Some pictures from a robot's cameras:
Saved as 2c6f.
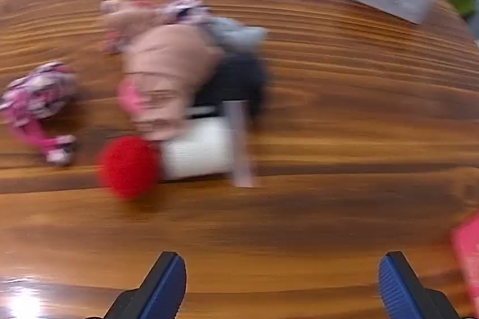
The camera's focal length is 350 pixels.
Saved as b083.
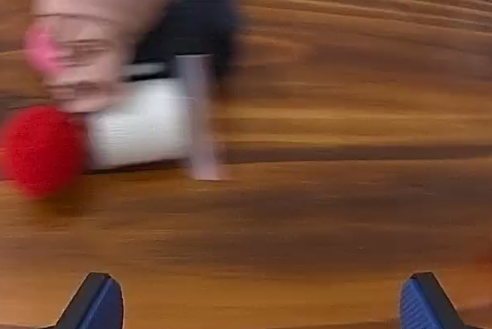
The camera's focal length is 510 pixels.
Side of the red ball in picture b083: left.
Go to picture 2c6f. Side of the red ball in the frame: left.
